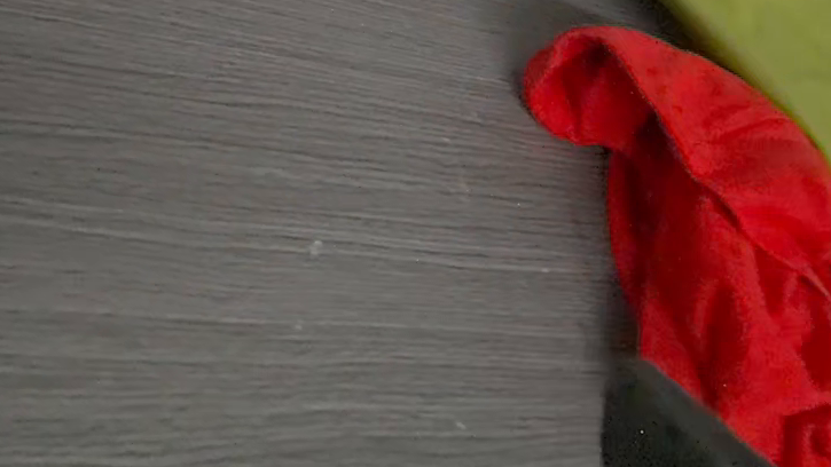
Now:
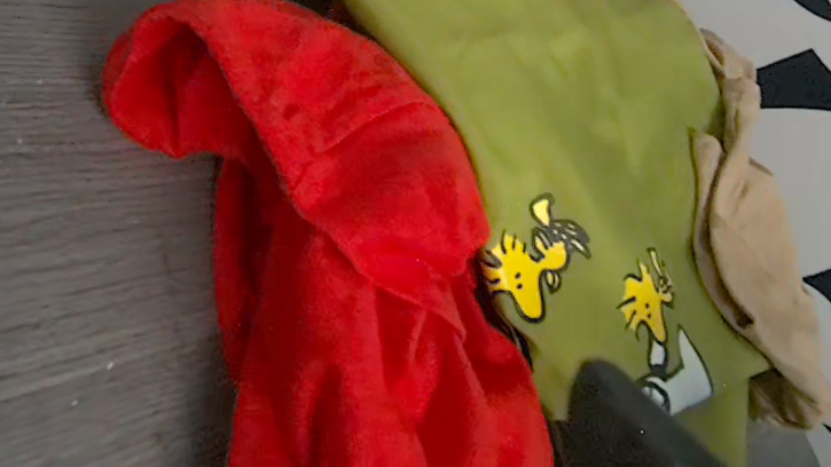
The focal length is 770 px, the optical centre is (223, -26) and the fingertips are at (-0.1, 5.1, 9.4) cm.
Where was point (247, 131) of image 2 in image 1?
[644, 120]
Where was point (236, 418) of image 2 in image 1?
[639, 323]
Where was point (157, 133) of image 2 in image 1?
[565, 124]
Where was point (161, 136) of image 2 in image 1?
[567, 126]
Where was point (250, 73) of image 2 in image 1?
[646, 78]
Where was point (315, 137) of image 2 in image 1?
[700, 129]
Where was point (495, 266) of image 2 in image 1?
out of view
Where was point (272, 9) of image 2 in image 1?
[653, 41]
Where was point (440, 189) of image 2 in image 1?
[809, 178]
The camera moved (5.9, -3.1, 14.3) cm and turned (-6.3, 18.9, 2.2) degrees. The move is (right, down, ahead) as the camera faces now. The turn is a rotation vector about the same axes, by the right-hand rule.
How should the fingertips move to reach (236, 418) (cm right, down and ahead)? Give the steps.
In image 1: (639, 323)
Lens distortion: small
With the camera's turn undone = (639, 323) rotated by (6.3, -18.9, -2.2) degrees = (351, 185)
Disparity in y = 185 - 418 = -233 px
Pixels from centre = 185 - (-26) = 211 px
Depth = (focal length × move down - pixels from centre × move ahead) / disparity = (770 × (-3.1) - 211 × 14.3) / (-233) = (-2387 - 3017.3) / (-233) = -5404.3 / (-233) = 23.2 cm
Right of the camera ≈ 0.4 cm
Down from the camera ≈ 12.6 cm
Offset = (right, down, depth) - fingertips = (0.4, 12.6, 23.2) - (-0.1, 5.1, 9.4) = (0.5, 7.5, 13.8) cm
Would the fingertips close on that exact spot? no
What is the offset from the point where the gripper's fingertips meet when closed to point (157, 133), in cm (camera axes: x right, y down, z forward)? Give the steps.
In image 1: (565, 124)
Lens distortion: small
With the camera's turn undone = (565, 124) rotated by (6.3, -18.9, -2.2) degrees = (292, 21)
Disparity in x = 292 - 157 = 135 px
Pixels from centre = 292 - 223 = 69 px
Depth = (focal length × move right - pixels from centre × move ahead) / disparity = (770 × 5.9 - 69 × 14.3) / 135 = (4543 - 986.7) / 135 = 3556.3 / 135 = 26.3 cm
Right of the camera ≈ -2.2 cm
Down from the camera ≈ 5.1 cm
Offset = (right, down, depth) - fingertips = (-2.2, 5.1, 26.3) - (-0.1, 5.1, 9.4) = (-2.1, 0.0, 16.9) cm
Would the fingertips close on that exact spot? no
